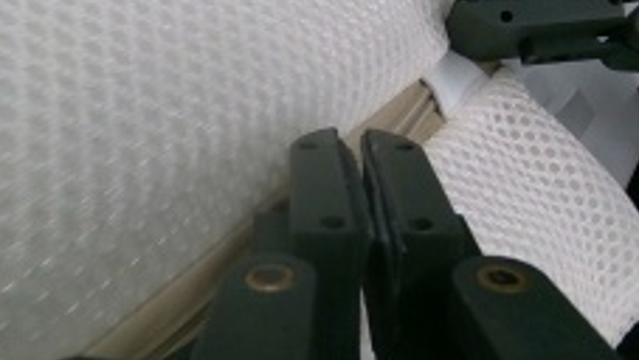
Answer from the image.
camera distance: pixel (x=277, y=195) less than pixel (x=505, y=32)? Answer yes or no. yes
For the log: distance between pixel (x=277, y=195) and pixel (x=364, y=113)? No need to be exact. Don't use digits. four centimetres
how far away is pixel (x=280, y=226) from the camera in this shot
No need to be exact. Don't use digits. nine centimetres
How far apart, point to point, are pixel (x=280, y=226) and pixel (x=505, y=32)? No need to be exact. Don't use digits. ten centimetres
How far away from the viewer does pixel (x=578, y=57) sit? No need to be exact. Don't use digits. sixteen centimetres
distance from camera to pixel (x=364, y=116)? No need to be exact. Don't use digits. fourteen centimetres
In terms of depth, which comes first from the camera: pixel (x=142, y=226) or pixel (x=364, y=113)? pixel (x=142, y=226)
